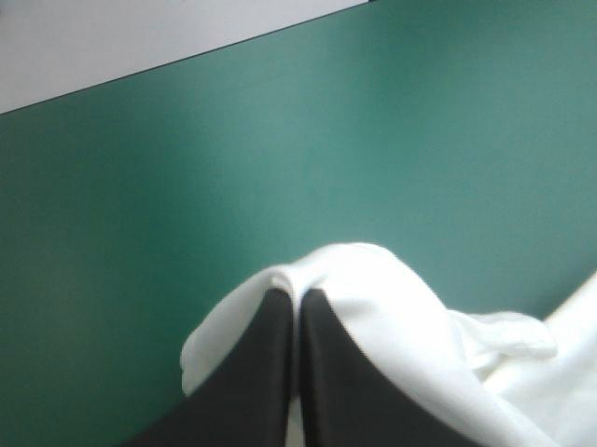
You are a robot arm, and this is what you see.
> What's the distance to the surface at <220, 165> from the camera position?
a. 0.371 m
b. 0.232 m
a
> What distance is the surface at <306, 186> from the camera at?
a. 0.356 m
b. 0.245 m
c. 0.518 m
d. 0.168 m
a
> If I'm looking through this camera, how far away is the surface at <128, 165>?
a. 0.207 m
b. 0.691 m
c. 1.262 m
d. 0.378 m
d
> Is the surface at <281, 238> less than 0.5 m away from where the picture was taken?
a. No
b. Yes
b
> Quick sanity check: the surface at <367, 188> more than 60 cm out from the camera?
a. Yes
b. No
b
